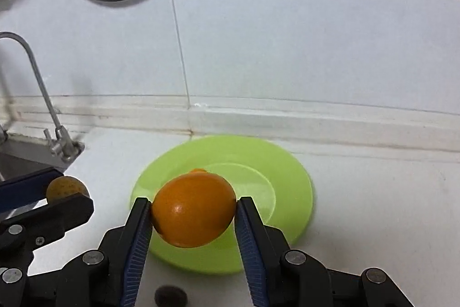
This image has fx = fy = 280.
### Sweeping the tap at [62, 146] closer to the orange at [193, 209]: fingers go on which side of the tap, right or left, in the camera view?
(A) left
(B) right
(A)

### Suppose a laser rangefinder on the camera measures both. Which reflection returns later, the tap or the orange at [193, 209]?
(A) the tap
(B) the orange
(A)

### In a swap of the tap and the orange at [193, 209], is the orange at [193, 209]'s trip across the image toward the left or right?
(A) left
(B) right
(A)

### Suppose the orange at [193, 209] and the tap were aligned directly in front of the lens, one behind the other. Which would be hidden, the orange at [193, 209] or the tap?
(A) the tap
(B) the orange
(A)

